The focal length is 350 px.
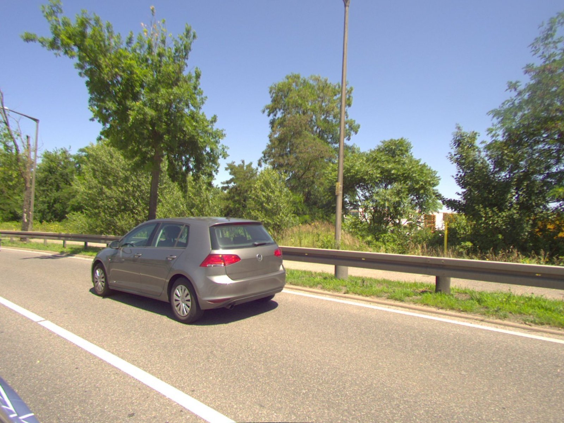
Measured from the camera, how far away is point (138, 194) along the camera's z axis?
22120 mm

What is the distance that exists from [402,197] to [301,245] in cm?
1171

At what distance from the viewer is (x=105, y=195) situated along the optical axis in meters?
24.4

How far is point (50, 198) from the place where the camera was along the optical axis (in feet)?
133

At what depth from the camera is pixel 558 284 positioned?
4703 millimetres

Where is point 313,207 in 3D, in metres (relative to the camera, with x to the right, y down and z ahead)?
(2.25, -0.30, 25.04)

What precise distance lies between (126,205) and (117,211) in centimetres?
193

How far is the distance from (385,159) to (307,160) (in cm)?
804

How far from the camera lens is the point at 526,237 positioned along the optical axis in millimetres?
8444

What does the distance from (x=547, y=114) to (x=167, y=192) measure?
17.7 m

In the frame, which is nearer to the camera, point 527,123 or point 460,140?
point 527,123

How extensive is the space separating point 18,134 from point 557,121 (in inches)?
1091

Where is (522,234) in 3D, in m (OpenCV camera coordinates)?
(5.78, 0.55, 8.54)

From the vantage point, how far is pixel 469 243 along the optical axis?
936 centimetres

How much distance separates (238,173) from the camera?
79.8 ft

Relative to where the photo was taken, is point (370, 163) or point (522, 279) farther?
point (370, 163)

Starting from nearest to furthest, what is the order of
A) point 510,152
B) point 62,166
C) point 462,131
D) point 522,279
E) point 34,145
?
point 522,279 → point 510,152 → point 462,131 → point 34,145 → point 62,166

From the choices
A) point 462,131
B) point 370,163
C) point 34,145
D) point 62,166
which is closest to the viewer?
point 462,131

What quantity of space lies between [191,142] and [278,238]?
7949 millimetres

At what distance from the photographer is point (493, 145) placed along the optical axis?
389 inches

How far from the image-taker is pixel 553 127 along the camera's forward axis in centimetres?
826

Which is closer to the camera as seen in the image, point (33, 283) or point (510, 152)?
point (33, 283)

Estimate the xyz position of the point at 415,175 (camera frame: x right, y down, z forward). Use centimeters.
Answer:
(583, -153, 1544)
